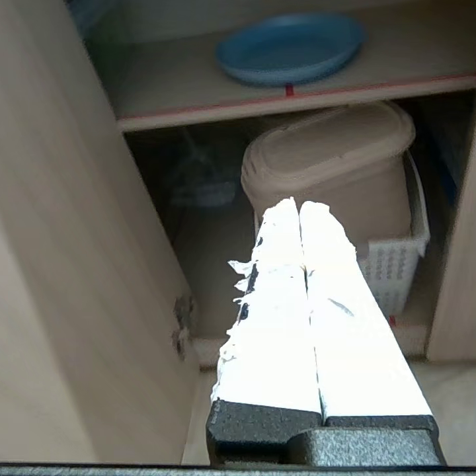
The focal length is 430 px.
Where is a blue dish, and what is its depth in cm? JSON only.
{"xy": [289, 50], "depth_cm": 60.8}
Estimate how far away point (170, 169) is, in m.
1.093
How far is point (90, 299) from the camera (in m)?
0.452
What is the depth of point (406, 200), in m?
0.659
